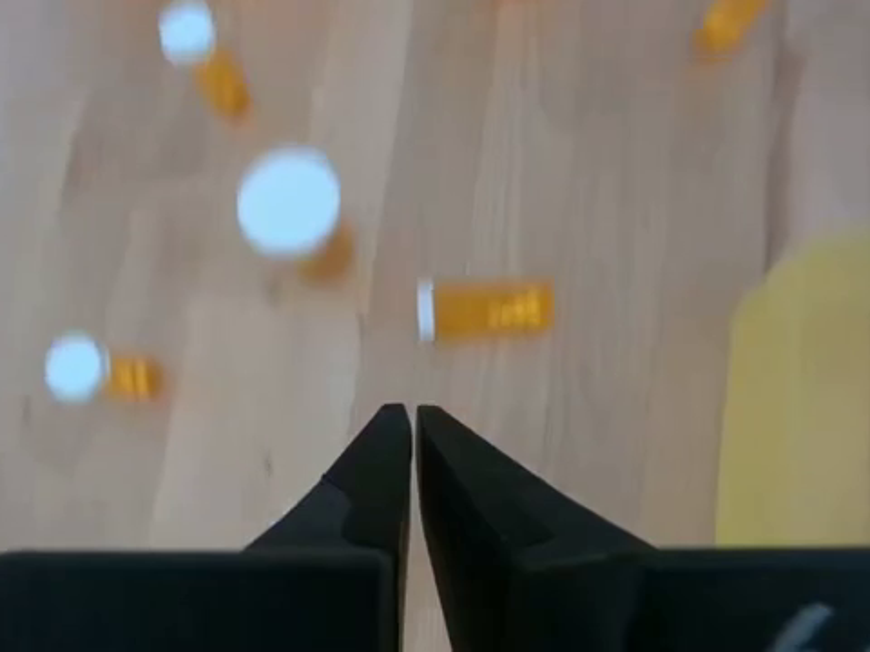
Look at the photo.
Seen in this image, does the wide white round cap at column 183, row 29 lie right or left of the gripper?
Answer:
Left
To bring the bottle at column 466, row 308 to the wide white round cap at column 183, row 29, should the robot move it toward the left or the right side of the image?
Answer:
Left
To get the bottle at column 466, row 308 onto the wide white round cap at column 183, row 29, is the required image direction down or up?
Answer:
Up
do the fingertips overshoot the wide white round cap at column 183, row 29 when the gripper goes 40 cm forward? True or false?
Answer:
True
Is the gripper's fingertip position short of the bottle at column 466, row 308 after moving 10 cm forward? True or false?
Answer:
True
